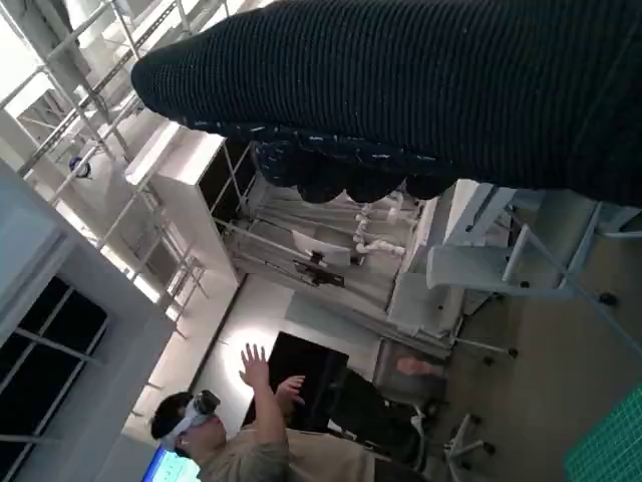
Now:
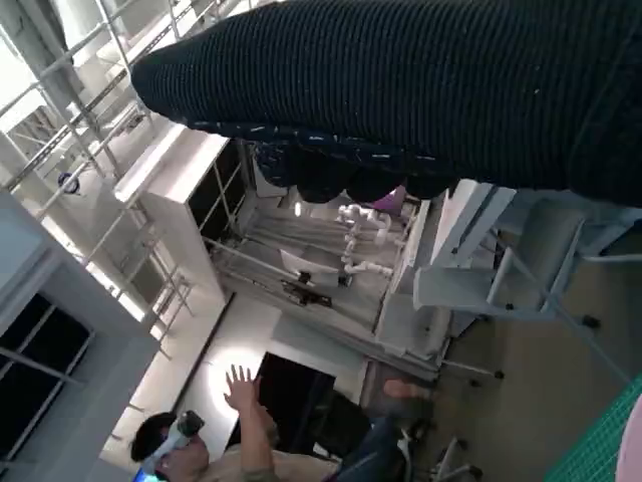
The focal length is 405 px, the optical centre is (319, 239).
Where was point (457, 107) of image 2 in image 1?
on the gripper
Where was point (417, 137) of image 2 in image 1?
on the gripper
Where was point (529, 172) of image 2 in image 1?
on the gripper
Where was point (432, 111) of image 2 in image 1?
on the gripper
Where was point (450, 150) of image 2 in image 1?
on the gripper
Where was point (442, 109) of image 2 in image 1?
on the gripper
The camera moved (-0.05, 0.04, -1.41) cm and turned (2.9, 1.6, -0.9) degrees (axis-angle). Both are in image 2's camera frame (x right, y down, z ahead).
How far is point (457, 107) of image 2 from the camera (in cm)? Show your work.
In image 1: it moves with the camera, so can't triangulate
Estimated depth ≈ 6.3 cm
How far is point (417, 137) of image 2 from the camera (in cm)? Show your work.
In image 1: it moves with the camera, so can't triangulate
Estimated depth ≈ 6.8 cm
